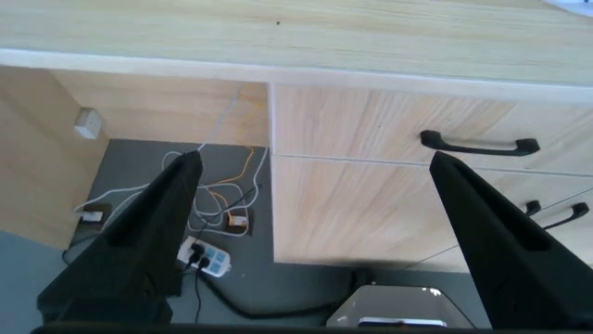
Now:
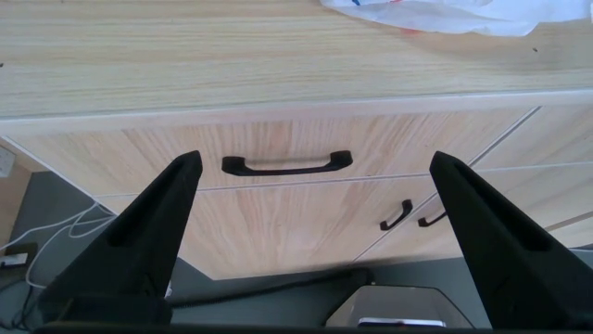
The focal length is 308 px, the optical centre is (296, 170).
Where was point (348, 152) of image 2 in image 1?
[535, 141]
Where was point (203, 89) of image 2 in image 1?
[452, 62]
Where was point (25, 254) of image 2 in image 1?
[100, 213]
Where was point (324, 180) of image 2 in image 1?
[483, 167]
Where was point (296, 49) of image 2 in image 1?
[525, 37]
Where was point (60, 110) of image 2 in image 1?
[334, 65]
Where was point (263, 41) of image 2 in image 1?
[494, 26]
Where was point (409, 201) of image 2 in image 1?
[536, 203]
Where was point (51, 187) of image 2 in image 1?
[128, 154]
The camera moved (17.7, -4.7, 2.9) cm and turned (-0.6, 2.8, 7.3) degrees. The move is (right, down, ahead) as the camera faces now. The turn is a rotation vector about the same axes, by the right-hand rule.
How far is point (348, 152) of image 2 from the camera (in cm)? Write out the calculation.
Match in image 1: (535, 141)
Lens distortion: small
With the camera's turn undone = (535, 141) rotated by (0.6, -2.8, -7.3) degrees = (507, 111)
Parallax in x = 507 - 348 = 159 px
Pixels from centre = 507 - 296 = 211 px
Depth = (focal length · move right - pixels from centre · move ahead) / parallax = (308 · 17.7 - 211 · 2.9) / 159 = (5451.6 - 611.9) / 159 = 4839.7 / 159 = 30.4 cm
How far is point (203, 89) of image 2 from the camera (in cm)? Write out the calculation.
Match in image 1: (452, 62)
Lens distortion: small
With the camera's turn undone = (452, 62) rotated by (0.6, -2.8, -7.3) degrees = (419, 43)
Parallax in x = 419 - 203 = 216 px
Pixels from centre = 419 - 296 = 123 px
Depth = (focal length · move right - pixels from centre · move ahead) / parallax = (308 · 17.7 - 123 · 2.9) / 216 = (5451.6 - 356.7) / 216 = 5094.9 / 216 = 23.6 cm
